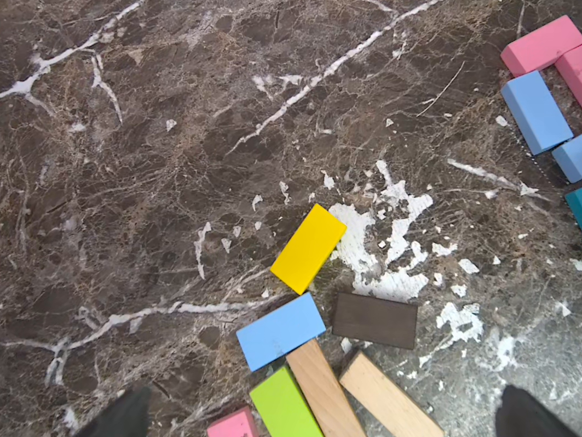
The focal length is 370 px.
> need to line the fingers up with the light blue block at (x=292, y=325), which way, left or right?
left
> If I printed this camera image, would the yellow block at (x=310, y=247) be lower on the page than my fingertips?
no
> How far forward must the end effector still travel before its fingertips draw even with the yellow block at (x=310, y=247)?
approx. 6.8 in
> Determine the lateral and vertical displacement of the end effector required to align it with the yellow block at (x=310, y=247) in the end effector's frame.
left by 0.4 in, down by 2.7 in
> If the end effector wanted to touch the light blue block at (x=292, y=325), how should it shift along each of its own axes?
left by 0.9 in, down by 4.3 in, forward by 5.4 in
